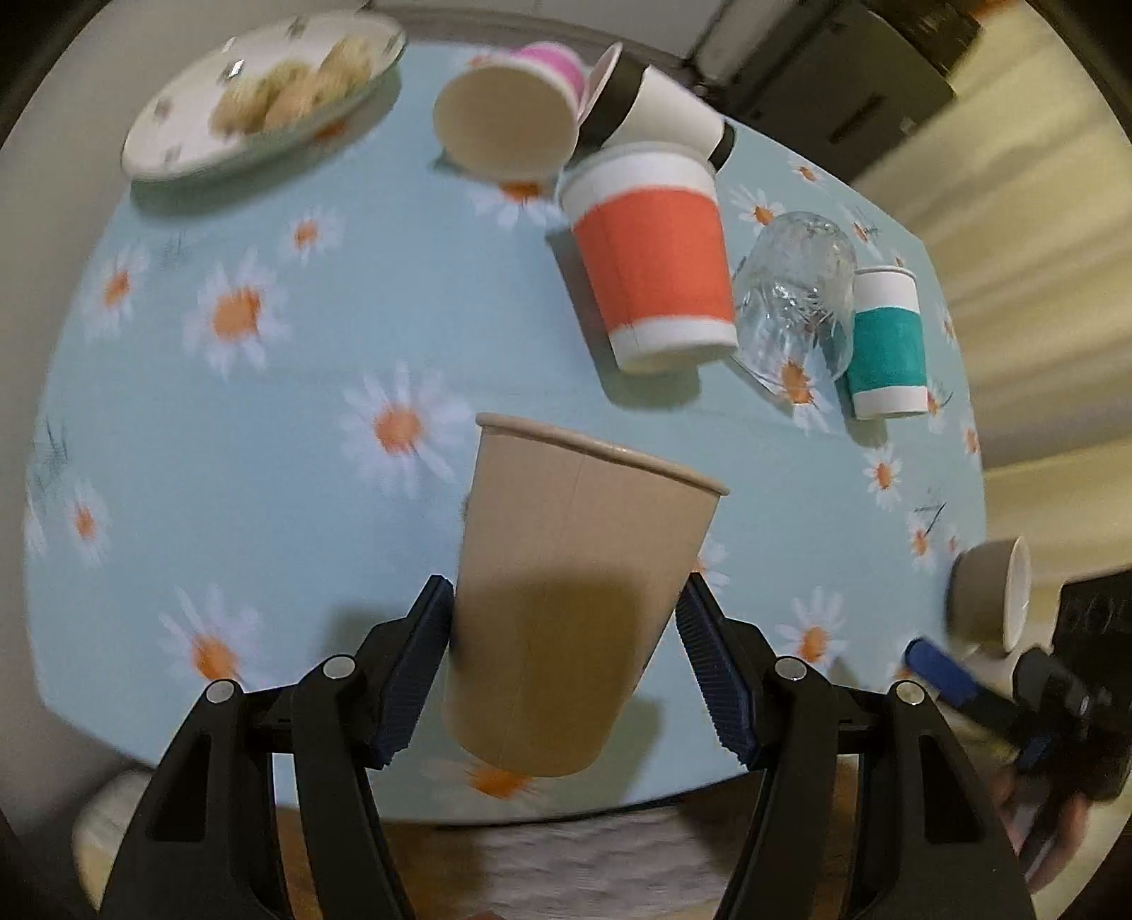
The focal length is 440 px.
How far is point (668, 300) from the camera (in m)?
0.156
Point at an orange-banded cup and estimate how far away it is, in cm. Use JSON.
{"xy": [642, 206], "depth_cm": 15.2}
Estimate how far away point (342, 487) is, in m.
0.159
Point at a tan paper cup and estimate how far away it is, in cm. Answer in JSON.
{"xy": [584, 535], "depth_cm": 8.7}
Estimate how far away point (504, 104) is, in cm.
15.1
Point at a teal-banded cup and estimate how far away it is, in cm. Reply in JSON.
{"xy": [886, 375], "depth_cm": 21.1}
